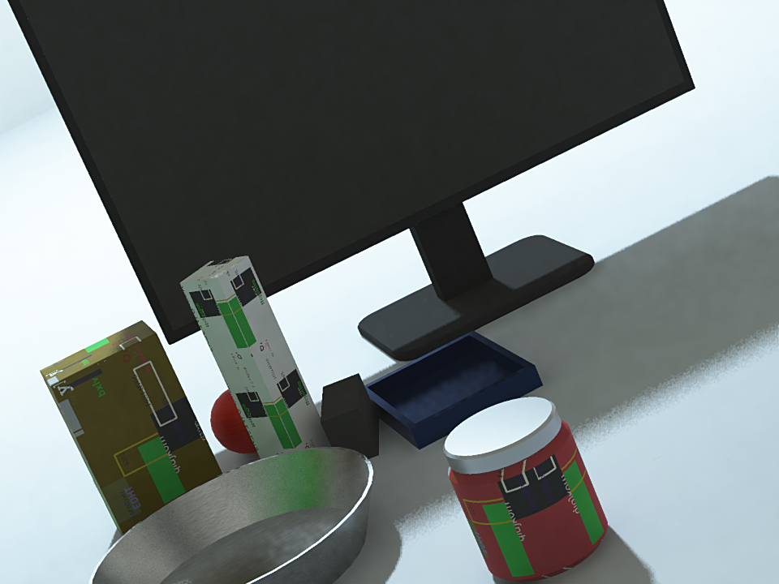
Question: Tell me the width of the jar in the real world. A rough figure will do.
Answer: 0.1 m

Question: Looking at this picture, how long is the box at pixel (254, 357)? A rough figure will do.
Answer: 0.2 m

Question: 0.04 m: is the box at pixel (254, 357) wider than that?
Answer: yes

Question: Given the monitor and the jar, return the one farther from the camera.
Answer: the monitor

